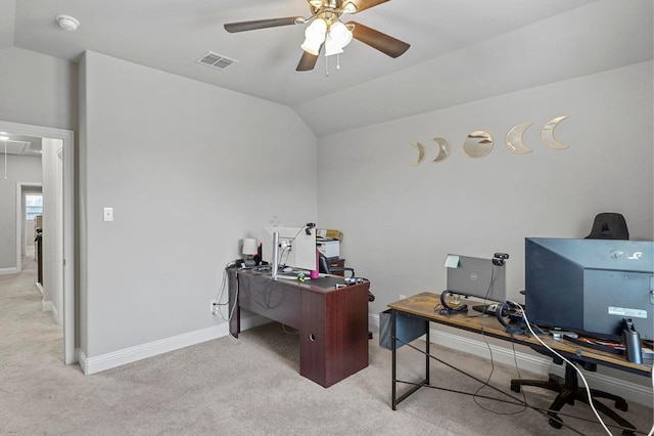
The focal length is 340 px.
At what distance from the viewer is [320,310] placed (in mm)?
2635

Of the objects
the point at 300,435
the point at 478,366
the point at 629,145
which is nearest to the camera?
the point at 300,435

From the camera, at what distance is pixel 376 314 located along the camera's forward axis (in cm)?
399

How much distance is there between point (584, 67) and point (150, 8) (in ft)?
10.2

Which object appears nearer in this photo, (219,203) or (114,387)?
(114,387)

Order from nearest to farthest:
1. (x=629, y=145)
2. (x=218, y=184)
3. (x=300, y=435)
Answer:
(x=300, y=435)
(x=629, y=145)
(x=218, y=184)

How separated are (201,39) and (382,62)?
151cm

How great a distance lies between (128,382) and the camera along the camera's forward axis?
2682 mm

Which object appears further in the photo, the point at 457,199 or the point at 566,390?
the point at 457,199

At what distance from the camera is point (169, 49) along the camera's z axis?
9.11 ft

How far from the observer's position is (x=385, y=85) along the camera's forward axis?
336 cm

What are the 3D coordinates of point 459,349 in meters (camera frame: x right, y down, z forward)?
(1.30, 1.29, 3.29)

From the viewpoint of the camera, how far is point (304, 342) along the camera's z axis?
2.78 m

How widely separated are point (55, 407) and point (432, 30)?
375 cm

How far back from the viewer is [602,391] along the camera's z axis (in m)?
2.41

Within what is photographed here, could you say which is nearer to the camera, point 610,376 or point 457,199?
point 610,376

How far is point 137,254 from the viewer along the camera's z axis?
10.1 ft

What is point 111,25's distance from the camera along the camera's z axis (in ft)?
7.90

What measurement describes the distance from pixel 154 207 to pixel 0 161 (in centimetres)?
672

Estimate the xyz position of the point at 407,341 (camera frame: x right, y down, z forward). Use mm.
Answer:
(576, 884, 2410)

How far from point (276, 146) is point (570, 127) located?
9.85ft

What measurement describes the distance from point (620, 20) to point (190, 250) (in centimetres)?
386

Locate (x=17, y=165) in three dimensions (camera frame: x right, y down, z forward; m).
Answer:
(-6.71, -1.14, 7.29)
